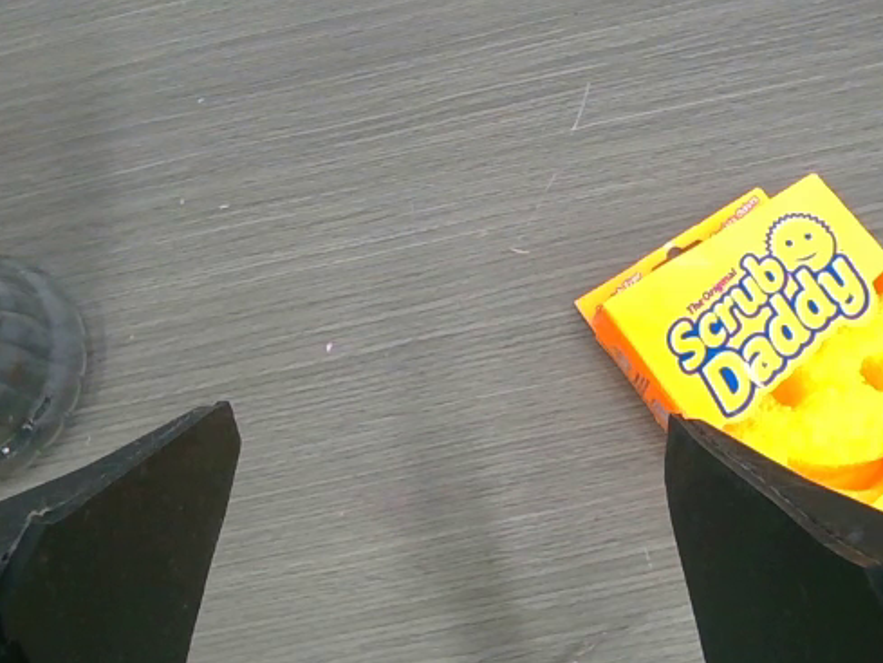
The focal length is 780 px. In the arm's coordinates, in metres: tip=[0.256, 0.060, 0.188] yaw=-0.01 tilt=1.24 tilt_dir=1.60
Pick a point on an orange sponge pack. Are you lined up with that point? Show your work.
Orange sponge pack: at (820, 349)
Where the gripper would land if lowered straight down: (505, 537)
Error right in the image ~ 0.119 m
Error up in the image ~ 0.061 m
Image right, in the arm's axes = (cos(yaw), sin(yaw)) = (cos(-0.01), sin(-0.01)) = (1.000, -0.010)
Image up, in the arm's axes = (-sin(yaw), cos(yaw)) = (0.010, 1.000)
Move = error right * image right + error up * image up = 0.119 * (1.000, -0.010) + 0.061 * (0.010, 1.000) = (0.120, 0.060) m
New position = tip + move = (0.256, 0.060) + (0.120, 0.060) = (0.376, 0.120) m
Distance to move = sqrt(0.120**2 + 0.060**2) = 0.134 m
Lined up (within 0.02 m)? 0.134 >= 0.02, so no
